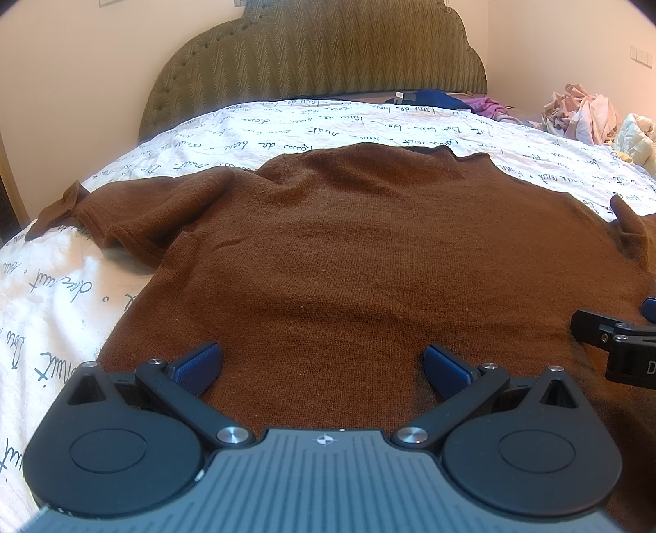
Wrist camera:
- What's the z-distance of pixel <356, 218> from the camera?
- Its depth is about 17.6 centimeters.
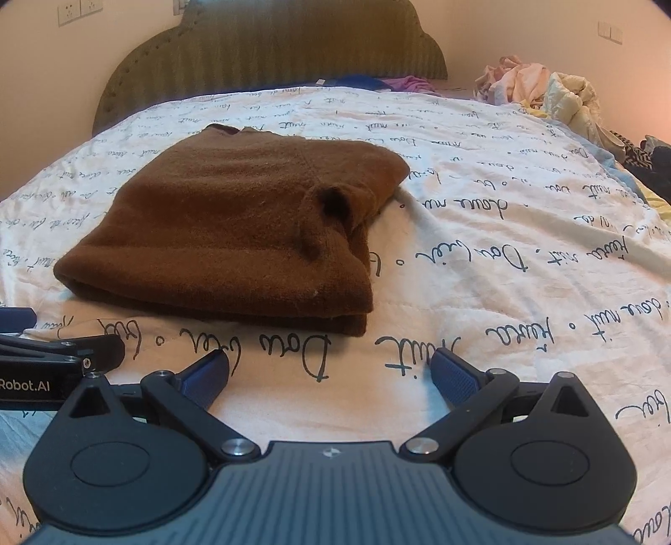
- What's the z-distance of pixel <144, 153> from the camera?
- Its depth is about 38.4 centimeters.
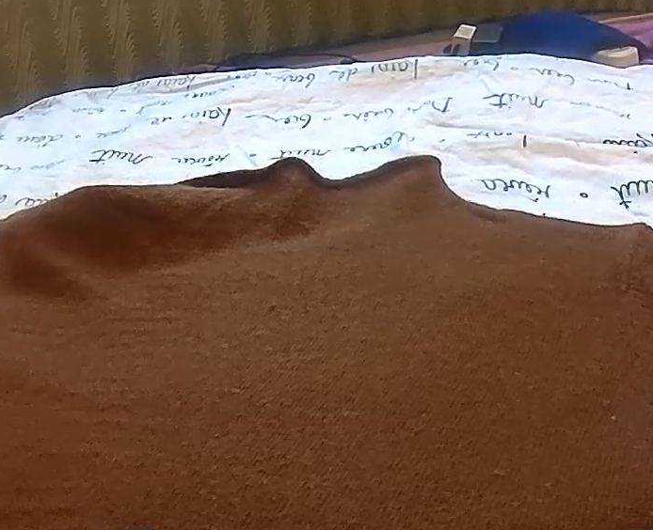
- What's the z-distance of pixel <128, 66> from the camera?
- Its depth is about 103.1 centimeters.
